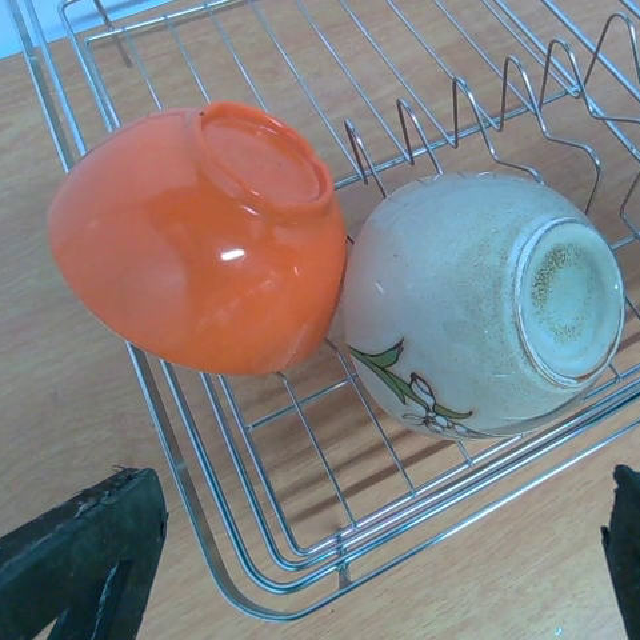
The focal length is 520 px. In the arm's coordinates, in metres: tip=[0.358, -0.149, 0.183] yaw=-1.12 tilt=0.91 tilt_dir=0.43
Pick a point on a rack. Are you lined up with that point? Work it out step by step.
Rack: at (390, 492)
Going straight down, the gripper lands at: (372, 543)
Gap right in the picture ≈ 0.008 m
Gap up in the picture ≈ 0.024 m
Picture right, in the arm's axes = (cos(yaw), sin(yaw)) = (cos(-1.12), sin(-1.12)) = (0.436, -0.900)
Picture up, in the arm's axes = (-sin(yaw), cos(yaw)) = (0.900, 0.436)
Move = gap right × picture right + gap up × picture up = 0.008 × (0.436, -0.900) + 0.024 × (0.900, 0.436) = (0.025, 0.003) m
New position = tip + move = (0.358, -0.149) + (0.025, 0.003) = (0.383, -0.146) m
Length of the move = √(0.025² + 0.003²) = 0.025 m
Lined up (within 0.02 m)? 0.025 ≥ 0.02, so no
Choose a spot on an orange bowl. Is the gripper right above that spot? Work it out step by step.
Orange bowl: at (198, 232)
Going straight down, the gripper lands at: (372, 543)
Gap right in the picture ≈ -0.061 m
Gap up in the picture ≈ 0.087 m
Picture right, in the arm's axes = (cos(yaw), sin(yaw)) = (cos(-1.12), sin(-1.12)) = (0.436, -0.900)
Picture up, in the arm's axes = (-sin(yaw), cos(yaw)) = (0.900, 0.436)
Move = gap right × picture right + gap up × picture up = -0.061 × (0.436, -0.900) + 0.087 × (0.900, 0.436) = (0.052, 0.093) m
New position = tip + move = (0.358, -0.149) + (0.052, 0.093) = (0.410, -0.056) m
Length of the move = √(0.052² + 0.093²) = 0.107 m
Lined up (within 0.02 m)? 0.107 ≥ 0.02, so no
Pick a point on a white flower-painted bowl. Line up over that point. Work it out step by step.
White flower-painted bowl: at (484, 300)
Going straight down, the gripper lands at: (372, 543)
Gap right in the picture ≈ 0.034 m
Gap up in the picture ≈ 0.068 m
Picture right, in the arm's axes = (cos(yaw), sin(yaw)) = (cos(-1.12), sin(-1.12)) = (0.436, -0.900)
Picture up, in the arm's axes = (-sin(yaw), cos(yaw)) = (0.900, 0.436)
Move = gap right × picture right + gap up × picture up = 0.034 × (0.436, -0.900) + 0.068 × (0.900, 0.436) = (0.076, -0.001) m
New position = tip + move = (0.358, -0.149) + (0.076, -0.001) = (0.434, -0.150) m
Length of the move = √(0.076² + (-0.001)²) = 0.076 m
Lined up already (within 0.02 m)? 0.076 ≥ 0.02, so no
